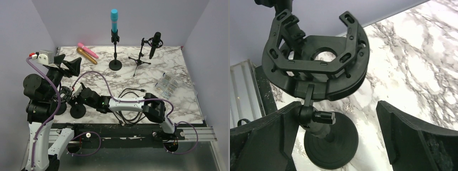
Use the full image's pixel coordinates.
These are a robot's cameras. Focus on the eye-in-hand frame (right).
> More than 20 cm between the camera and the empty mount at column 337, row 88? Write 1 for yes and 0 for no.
0
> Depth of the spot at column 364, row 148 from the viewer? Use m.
0.275 m
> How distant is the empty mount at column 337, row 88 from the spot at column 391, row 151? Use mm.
67 mm
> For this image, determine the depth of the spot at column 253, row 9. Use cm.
29.4 cm
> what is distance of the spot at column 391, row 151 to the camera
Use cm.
10.7 cm
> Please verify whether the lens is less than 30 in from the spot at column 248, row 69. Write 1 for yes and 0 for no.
1
